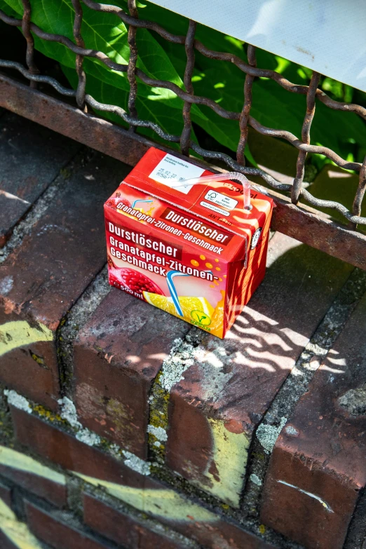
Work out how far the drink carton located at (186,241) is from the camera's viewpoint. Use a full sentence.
Relative to the camera, the drink carton located at (186,241) sits at a depth of 707 millimetres.
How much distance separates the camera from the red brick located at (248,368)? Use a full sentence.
The estimated depth of the red brick located at (248,368) from the camera is 744 millimetres.
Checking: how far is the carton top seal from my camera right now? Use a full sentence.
From the lens, the carton top seal is about 732 millimetres away.
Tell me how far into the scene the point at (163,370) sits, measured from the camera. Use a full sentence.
Seen from the camera, the point at (163,370) lies at a depth of 742 millimetres.
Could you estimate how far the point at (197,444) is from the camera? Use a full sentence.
The distance between the lens and the point at (197,444) is 759 millimetres.
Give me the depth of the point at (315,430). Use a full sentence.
Relative to the camera, the point at (315,430) sits at a depth of 717 millimetres.
